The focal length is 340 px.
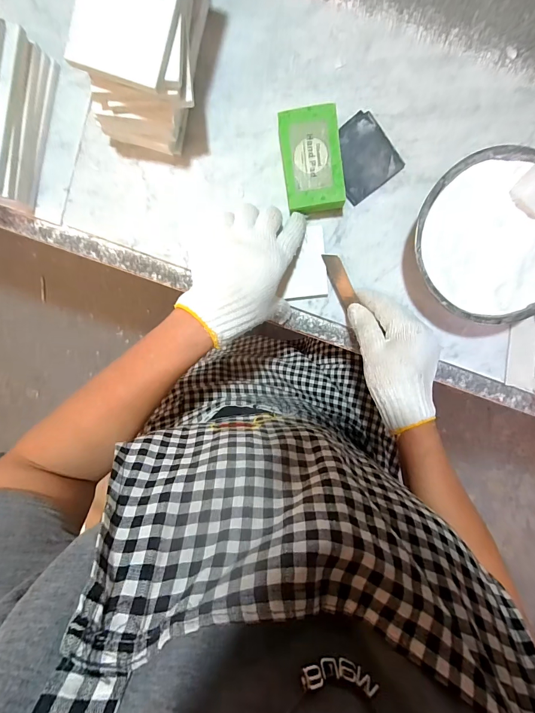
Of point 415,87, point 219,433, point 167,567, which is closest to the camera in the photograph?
point 167,567

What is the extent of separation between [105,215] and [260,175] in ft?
0.592

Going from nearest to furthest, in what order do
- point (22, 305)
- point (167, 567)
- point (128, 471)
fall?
point (167, 567) → point (128, 471) → point (22, 305)

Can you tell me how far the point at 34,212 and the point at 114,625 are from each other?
1.367ft

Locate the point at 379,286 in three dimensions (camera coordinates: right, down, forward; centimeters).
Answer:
(12.9, -8.1, 38.8)

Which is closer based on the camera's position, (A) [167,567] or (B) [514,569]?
(A) [167,567]

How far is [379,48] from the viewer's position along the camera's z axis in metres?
0.359

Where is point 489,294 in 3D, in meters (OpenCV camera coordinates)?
(0.230, -0.064, 0.347)

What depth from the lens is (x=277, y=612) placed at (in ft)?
0.466

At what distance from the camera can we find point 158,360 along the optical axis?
290mm

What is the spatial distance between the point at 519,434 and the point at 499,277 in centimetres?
114.1

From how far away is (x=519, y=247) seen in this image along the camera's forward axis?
345 mm

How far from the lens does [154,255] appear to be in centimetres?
38.7

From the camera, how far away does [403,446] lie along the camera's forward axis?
32.7cm

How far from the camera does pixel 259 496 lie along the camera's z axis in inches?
7.84

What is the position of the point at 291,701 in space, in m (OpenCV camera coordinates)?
(0.010, 0.141, 0.137)

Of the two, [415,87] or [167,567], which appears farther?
[415,87]

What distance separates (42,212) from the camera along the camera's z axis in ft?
1.247

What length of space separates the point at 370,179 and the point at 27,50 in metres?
0.363

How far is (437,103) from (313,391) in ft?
1.183

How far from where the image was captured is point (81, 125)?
367 millimetres

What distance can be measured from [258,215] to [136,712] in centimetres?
34.1

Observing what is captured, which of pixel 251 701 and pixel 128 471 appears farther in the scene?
pixel 128 471
